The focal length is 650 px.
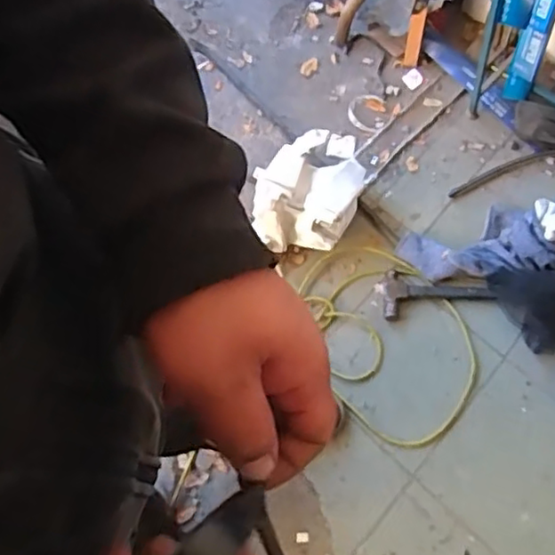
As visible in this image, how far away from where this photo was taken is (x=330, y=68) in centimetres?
165.1

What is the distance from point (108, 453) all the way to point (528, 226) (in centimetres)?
118.7

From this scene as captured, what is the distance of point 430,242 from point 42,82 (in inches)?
47.41

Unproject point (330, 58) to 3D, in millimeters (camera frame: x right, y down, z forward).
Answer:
(140, -579, 1649)

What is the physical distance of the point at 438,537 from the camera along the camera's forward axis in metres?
1.25

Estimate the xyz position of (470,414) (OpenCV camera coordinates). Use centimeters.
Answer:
(38.9, 26.8, 132.2)

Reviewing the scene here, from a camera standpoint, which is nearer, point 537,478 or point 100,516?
point 100,516

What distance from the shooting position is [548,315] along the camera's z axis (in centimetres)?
132.5

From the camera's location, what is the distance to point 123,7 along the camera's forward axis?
1.009 ft

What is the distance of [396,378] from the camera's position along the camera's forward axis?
53.59 inches

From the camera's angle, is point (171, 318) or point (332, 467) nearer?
point (171, 318)

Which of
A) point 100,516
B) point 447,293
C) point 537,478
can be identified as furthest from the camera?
point 447,293

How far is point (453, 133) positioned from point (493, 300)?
0.42 meters

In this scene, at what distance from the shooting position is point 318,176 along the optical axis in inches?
55.50

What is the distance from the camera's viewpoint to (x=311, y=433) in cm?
35.0

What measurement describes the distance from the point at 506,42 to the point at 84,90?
1499 millimetres

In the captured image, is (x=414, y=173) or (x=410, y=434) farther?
(x=414, y=173)

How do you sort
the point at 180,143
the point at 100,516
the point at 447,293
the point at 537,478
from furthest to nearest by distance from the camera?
the point at 447,293 > the point at 537,478 > the point at 100,516 > the point at 180,143

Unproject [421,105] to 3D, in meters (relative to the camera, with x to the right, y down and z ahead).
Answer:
(0.361, -0.431, 1.560)

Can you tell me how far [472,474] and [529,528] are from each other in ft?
0.43

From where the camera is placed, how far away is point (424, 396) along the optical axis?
1.34m

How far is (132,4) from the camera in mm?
309

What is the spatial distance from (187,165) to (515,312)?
1.18 m
